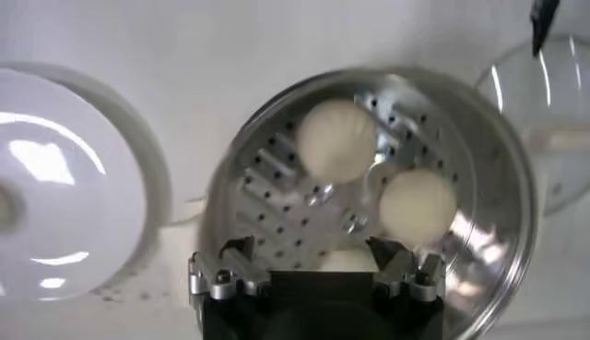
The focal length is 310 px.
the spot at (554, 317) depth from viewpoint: 22.9 in
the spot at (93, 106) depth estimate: 15.1 in
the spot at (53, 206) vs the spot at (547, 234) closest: The spot at (53, 206)
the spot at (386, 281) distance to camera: 5.8 in
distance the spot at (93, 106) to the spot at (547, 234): 29.1 in
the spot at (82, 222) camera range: 17.1 in
